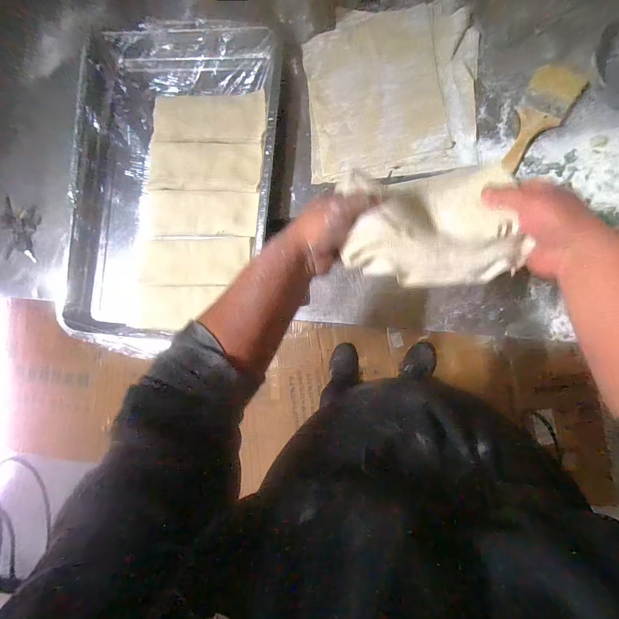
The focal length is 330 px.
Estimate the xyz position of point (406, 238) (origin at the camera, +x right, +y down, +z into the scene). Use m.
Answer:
(0.104, -0.076, 0.348)

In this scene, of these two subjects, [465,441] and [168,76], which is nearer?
[465,441]

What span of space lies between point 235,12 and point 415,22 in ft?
1.06

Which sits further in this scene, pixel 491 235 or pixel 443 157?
pixel 443 157

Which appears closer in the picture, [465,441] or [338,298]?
[465,441]

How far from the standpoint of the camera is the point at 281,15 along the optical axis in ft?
1.85

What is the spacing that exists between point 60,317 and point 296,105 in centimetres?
60.7

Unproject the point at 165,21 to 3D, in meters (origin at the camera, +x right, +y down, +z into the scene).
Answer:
(-0.265, -0.530, 0.600)

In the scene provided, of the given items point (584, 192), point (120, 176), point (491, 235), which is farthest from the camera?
point (120, 176)

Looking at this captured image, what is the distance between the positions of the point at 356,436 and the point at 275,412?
1016 mm

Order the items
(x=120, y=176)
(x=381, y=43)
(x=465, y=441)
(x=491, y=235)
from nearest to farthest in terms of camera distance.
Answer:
(x=491, y=235), (x=465, y=441), (x=381, y=43), (x=120, y=176)

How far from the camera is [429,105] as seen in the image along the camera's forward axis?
581 mm

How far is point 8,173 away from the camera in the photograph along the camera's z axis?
73.3 centimetres

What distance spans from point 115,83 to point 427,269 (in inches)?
27.94

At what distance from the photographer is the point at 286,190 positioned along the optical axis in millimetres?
611

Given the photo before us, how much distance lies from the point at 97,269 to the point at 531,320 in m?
0.81

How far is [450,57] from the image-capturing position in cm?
57.1

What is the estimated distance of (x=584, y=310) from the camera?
31.4cm

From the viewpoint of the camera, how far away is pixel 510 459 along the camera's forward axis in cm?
35.0

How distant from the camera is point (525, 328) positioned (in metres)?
0.54

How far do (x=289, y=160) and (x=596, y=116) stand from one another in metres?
0.51

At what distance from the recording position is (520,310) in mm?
540

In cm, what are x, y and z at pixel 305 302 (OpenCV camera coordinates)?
(-0.7, -1.3, 60.1)
